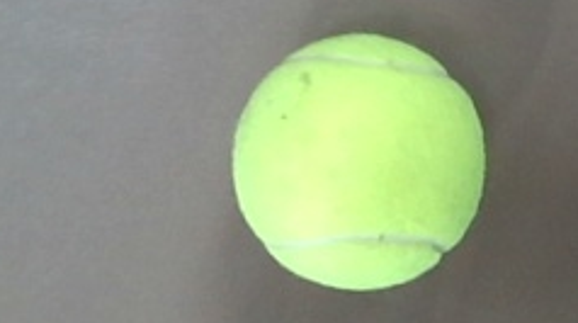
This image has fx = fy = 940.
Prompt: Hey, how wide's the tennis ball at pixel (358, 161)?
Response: 0.064 metres.

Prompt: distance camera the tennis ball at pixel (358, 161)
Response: 0.227 metres.

